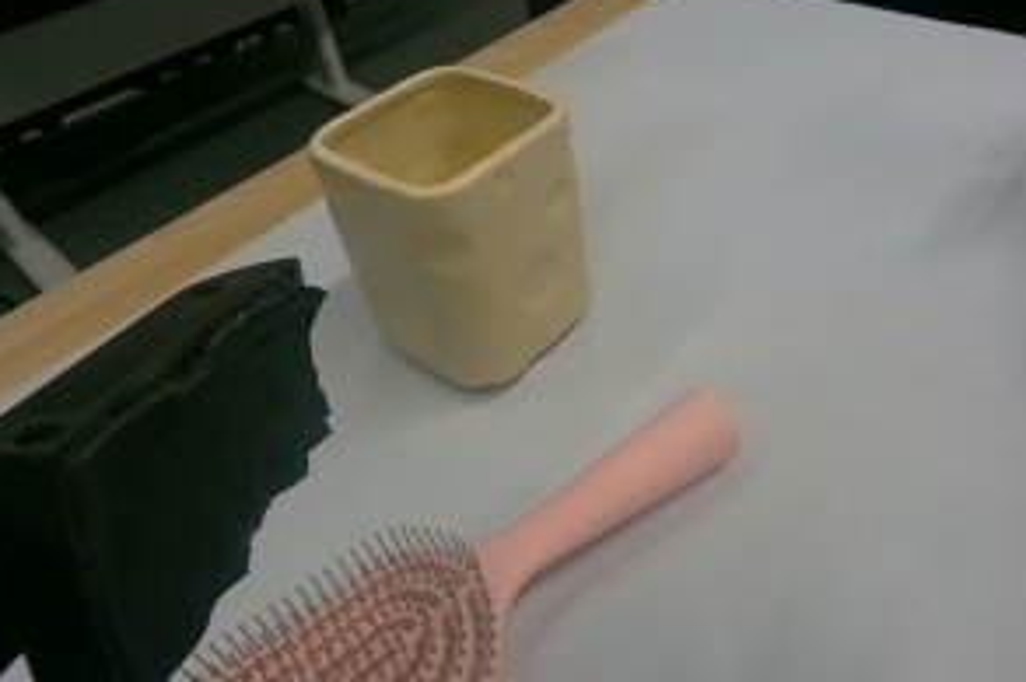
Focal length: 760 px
Of the pink hairbrush at column 397, row 620 and the hairbrush handle at column 681, row 445, which lies nearer to the camera?
A. the hairbrush handle B. the pink hairbrush
-> B. the pink hairbrush
Would you mind estimating how wide the cream square cup at column 442, row 281 is?
A. 6 centimetres B. 4 centimetres C. 10 centimetres
-> C. 10 centimetres
Let me check the distance from the pink hairbrush at column 397, row 620 to the hairbrush handle at column 681, row 445.
A. 11 centimetres B. 60 centimetres C. 34 centimetres D. 20 centimetres
-> A. 11 centimetres
What's the distance from my viewpoint to the cream square cup at column 442, row 281?
A. 14 centimetres B. 29 centimetres
-> B. 29 centimetres
